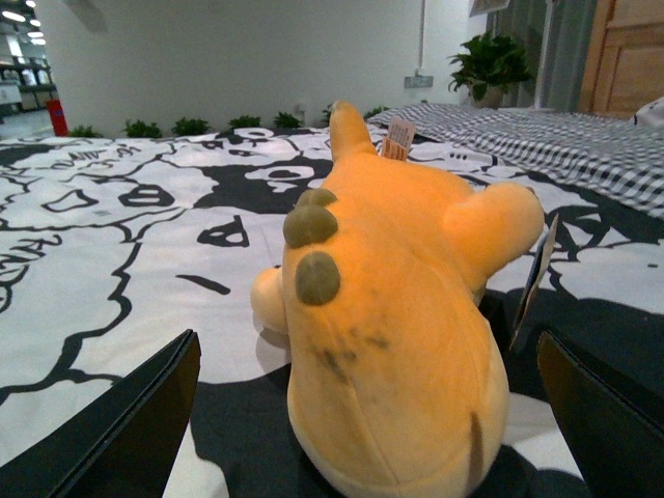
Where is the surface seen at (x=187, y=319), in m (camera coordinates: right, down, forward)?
(-0.113, 0.051, 0.321)

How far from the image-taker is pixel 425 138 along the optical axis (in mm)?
1027

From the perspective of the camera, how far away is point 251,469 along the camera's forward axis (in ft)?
0.64

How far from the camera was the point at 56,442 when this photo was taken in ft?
0.21

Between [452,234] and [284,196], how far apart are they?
16.50 inches

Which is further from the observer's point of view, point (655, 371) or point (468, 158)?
point (468, 158)

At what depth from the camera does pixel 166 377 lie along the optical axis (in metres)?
0.08

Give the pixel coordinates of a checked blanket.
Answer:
[560, 140]

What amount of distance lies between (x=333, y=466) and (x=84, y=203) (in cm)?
61.2

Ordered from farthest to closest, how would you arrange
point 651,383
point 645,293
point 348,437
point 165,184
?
1. point 165,184
2. point 645,293
3. point 651,383
4. point 348,437

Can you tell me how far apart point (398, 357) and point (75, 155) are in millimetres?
1094

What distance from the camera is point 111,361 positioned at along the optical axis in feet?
0.92

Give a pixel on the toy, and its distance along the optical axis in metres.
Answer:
[394, 311], 0.148 metres

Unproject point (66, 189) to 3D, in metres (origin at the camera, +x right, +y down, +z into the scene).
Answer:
(-0.448, -0.109, 0.692)

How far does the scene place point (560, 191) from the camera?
0.59 m

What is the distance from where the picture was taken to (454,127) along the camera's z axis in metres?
1.07

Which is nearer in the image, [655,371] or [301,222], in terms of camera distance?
[301,222]

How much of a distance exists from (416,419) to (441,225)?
0.12 meters

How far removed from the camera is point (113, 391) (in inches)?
3.05

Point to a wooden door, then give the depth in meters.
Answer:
(628,53), 1.538 meters
